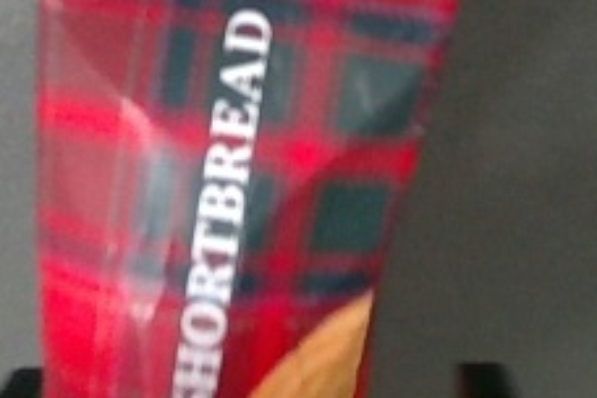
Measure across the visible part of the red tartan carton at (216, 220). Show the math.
Real span ~ 4.0 cm
Endpoints: (36, 206), (389, 234)
Span in the image = sqrt((389 - 36)**2 + (234 - 206)**2) = 354 px
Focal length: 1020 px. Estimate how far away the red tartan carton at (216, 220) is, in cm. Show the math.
Distance from the camera = focal length * real span / span in the image = 1020 * 4.0 / 354 = 11.5 cm
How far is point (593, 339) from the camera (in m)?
0.22
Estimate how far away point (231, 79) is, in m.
0.11
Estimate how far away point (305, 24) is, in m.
0.10
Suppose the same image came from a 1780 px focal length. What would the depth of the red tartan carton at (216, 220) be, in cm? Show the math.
Distance from the camera = focal length * real span / span in the image = 1780 * 4.0 / 354 = 20.1 cm
